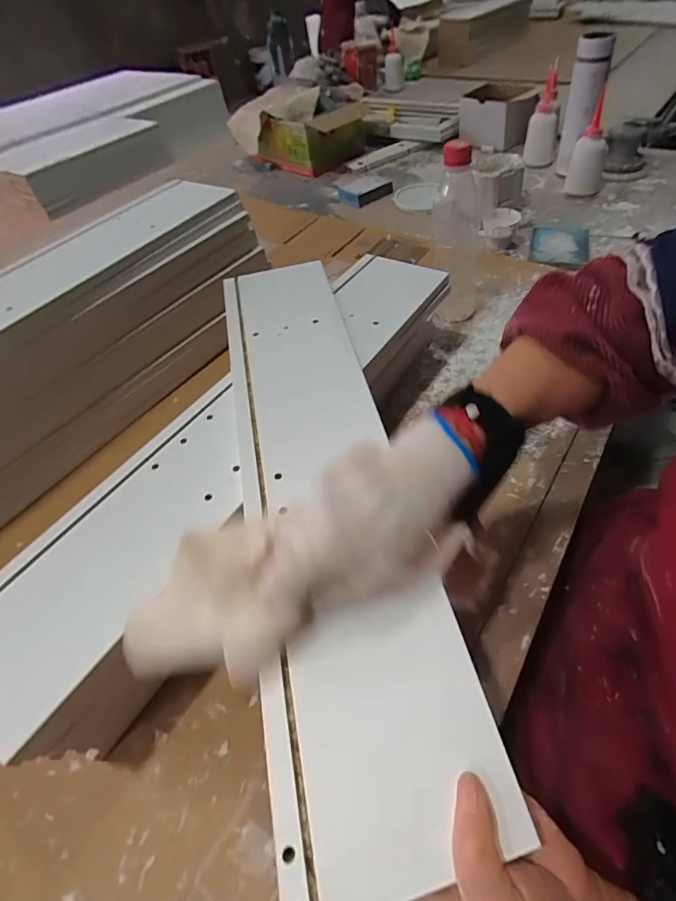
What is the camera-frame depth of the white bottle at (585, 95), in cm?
88.5
